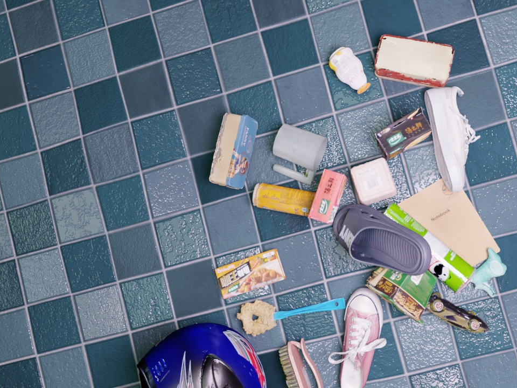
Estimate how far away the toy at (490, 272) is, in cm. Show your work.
Endpoints: (496, 252), (476, 288)
Physical size ≈ 9.2 cm
Size in pixels = √((496 - 476)² + (288 - 252)²) = 41 px
Focal length ≈ 490 px
Distance from the camera = focal length × physical size / size in pixels = 490 × 9.2 / 41 = 110.0 cm
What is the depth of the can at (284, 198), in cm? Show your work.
Endpoints: (252, 193), (312, 204)
Physical size ≈ 14.0 cm
Size in pixels = √((312 - 252)² + (204 - 193)²) = 61 px
Distance from the camera = focal length × physical size / size in pixels = 490 × 14.0 / 61 = 112.5 cm
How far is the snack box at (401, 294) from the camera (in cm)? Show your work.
Endpoints: (368, 278), (429, 299)
Physical size ≈ 14.0 cm
Size in pixels = √((429 - 368)² + (299 - 278)²) = 65 px
Distance from the camera = focal length × physical size / size in pixels = 490 × 14.0 / 65 = 105.5 cm
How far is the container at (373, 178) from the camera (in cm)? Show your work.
Endpoints: (365, 162), (379, 201)
Physical size ≈ 9.1 cm
Size in pixels = √((379 - 365)² + (201 - 162)²) = 41 px
Distance from the camera = focal length × physical size / size in pixels = 490 × 9.1 / 41 = 108.8 cm
